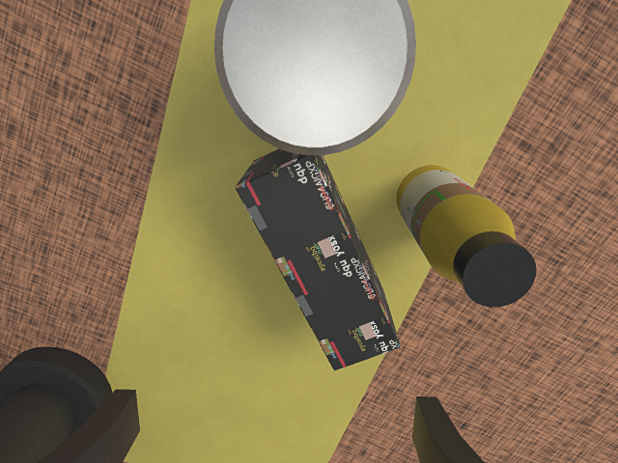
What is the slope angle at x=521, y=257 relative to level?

about 0°

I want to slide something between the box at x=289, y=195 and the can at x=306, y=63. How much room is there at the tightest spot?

about 0.2 in

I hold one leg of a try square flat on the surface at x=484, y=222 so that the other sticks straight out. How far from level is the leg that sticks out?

about 21°

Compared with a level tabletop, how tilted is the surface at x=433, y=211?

about 90°

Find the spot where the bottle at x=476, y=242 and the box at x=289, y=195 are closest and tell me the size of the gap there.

about 1.2 in

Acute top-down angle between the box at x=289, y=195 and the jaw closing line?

about 64°

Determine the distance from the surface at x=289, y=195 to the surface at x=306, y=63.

about 2.9 in

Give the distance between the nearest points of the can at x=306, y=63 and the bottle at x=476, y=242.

about 2.2 in

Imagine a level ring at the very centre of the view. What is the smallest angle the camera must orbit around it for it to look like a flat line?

about 69°

